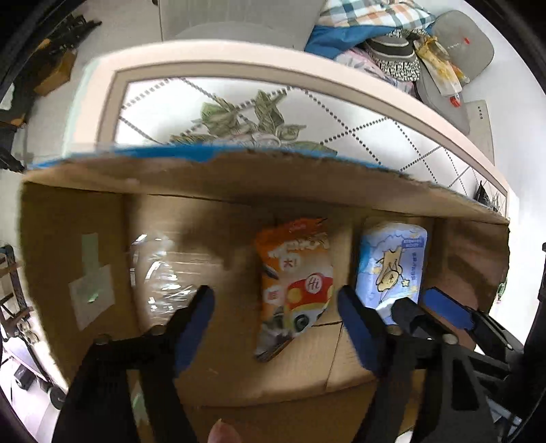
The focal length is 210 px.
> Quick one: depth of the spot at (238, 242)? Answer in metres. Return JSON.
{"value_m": 0.153}
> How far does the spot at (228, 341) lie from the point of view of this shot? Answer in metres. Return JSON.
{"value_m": 0.167}
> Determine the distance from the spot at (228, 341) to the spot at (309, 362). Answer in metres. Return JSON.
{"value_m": 0.094}
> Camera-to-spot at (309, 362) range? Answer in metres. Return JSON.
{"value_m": 0.193}
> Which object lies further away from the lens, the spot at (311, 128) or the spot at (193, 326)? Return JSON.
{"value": "spot at (311, 128)"}
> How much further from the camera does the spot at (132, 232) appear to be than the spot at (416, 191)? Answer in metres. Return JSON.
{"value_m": 0.059}
